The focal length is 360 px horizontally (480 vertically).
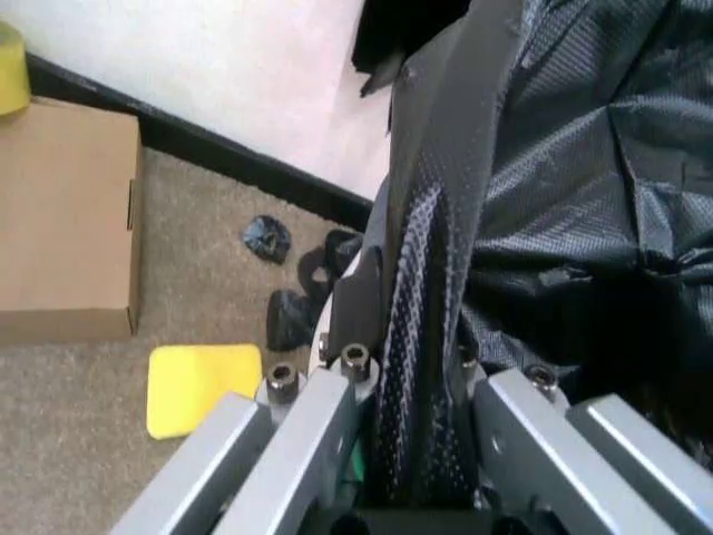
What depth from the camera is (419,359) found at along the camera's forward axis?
85mm

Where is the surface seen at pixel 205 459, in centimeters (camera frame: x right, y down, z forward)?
(-2.9, 2.8, 7.0)

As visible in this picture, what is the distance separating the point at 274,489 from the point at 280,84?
0.420 metres

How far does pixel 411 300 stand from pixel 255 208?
17.82 inches

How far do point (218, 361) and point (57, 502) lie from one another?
0.156m

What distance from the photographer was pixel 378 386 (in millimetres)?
91

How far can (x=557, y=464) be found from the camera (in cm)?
6.5

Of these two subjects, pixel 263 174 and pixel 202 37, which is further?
pixel 263 174

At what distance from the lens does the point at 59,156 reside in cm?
37.0

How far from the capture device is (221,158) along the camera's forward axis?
0.491 metres

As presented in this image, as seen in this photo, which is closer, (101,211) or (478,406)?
(478,406)

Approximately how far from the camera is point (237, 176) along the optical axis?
0.509 m

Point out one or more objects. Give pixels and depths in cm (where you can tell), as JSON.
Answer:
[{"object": "bag", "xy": [602, 202]}, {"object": "yellow sponge", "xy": [201, 383], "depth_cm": 37.1}]

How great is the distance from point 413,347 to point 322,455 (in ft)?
0.093

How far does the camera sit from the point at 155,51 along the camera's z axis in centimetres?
40.5

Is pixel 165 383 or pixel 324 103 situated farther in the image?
pixel 324 103

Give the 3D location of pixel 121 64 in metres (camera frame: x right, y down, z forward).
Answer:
(-0.271, -0.179, 0.417)

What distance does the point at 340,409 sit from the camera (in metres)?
0.081
